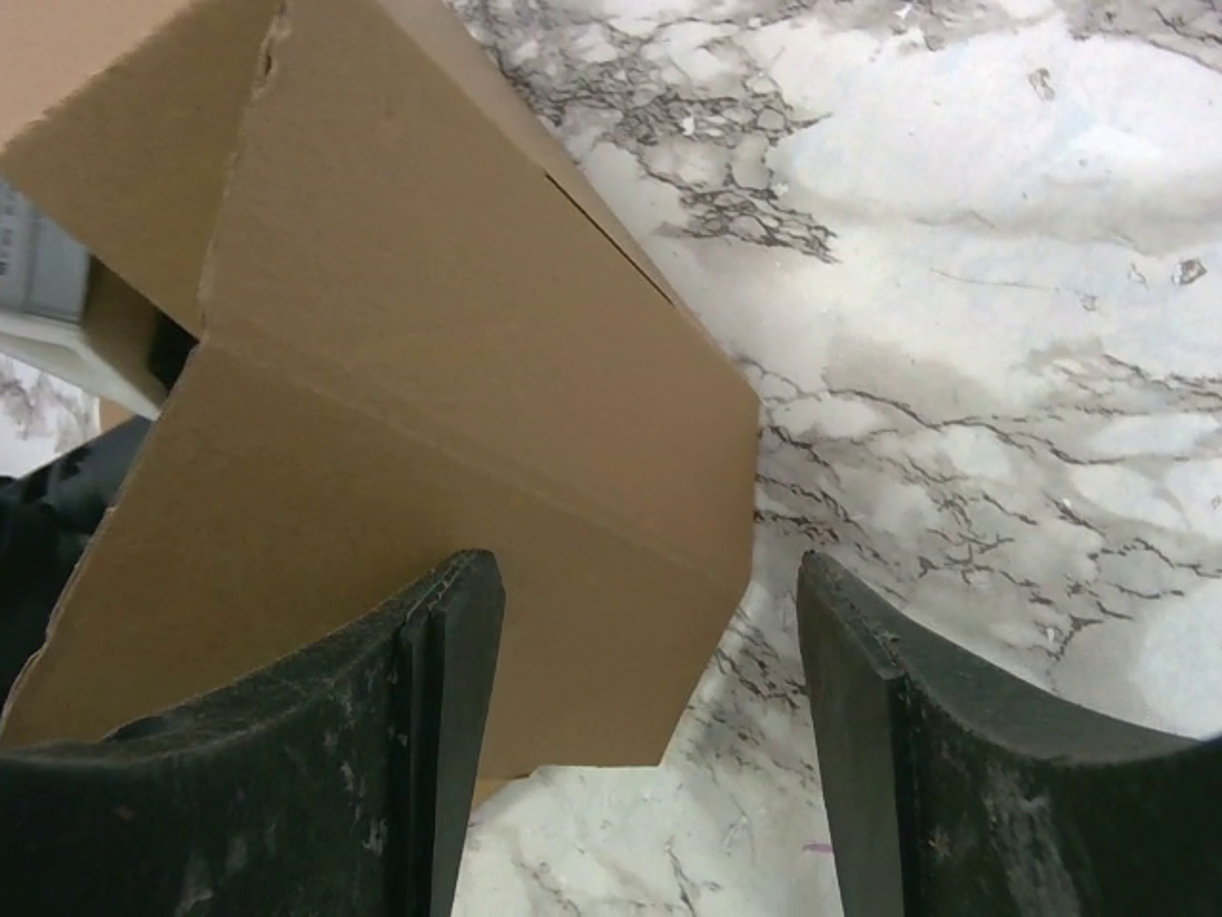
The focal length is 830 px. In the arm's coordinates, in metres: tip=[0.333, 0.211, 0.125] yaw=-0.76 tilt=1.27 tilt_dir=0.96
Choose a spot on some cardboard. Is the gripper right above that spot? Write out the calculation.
Cardboard: at (459, 386)
Going straight down, the gripper lands at: (831, 646)
Offset right in the image: about -0.021 m
Offset up in the image: about 0.027 m
Image right, in the arm's axes = (cos(yaw), sin(yaw)) = (cos(-0.76), sin(-0.76)) = (0.725, -0.689)
Image up, in the arm's axes = (-sin(yaw), cos(yaw)) = (0.689, 0.725)
Move = offset right * image right + offset up * image up = -0.021 * (0.725, -0.689) + 0.027 * (0.689, 0.725) = (0.003, 0.034) m
Goal = tip + move = (0.333, 0.211) + (0.003, 0.034) = (0.336, 0.245) m
Length of the move = sqrt(0.003^2 + 0.034^2) = 0.034 m
Lined up (within 0.02 m)? 0.034 >= 0.02, so no
